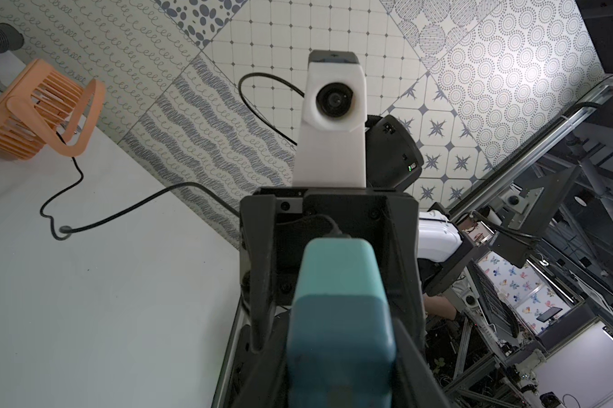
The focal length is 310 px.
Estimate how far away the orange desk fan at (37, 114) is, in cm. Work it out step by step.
True span: about 12.6 cm
Edge pixels: (22, 159), (54, 69)
Apparent span = sqrt((54 - 22)^2 + (159 - 69)^2) = 96 px
Distance = focal length * true span / apparent span = 310 * 12.6 / 96 = 40.7 cm
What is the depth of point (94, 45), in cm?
58.8
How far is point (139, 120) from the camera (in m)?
0.64
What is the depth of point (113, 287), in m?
0.42
